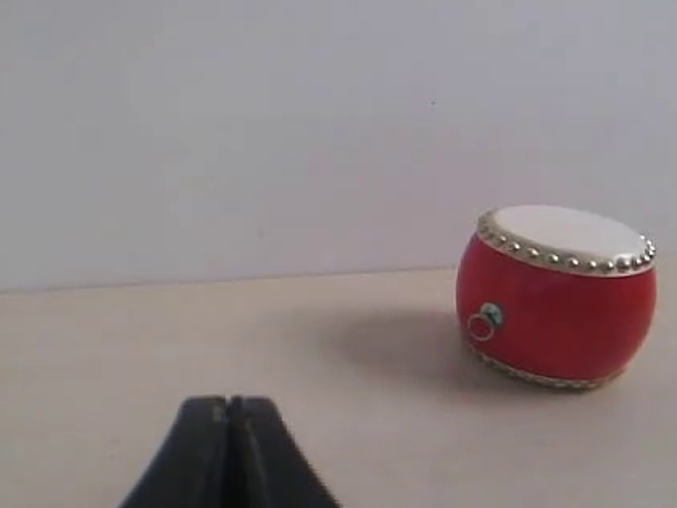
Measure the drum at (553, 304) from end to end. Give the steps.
True span ≈ 13.5 cm
Edge pixels: (538, 383), (572, 211)
Span in the image = √((572 − 538)² + (383 − 211)²) = 175 px
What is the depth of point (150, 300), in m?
0.682
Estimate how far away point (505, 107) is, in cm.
71.3
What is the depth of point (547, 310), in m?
0.539
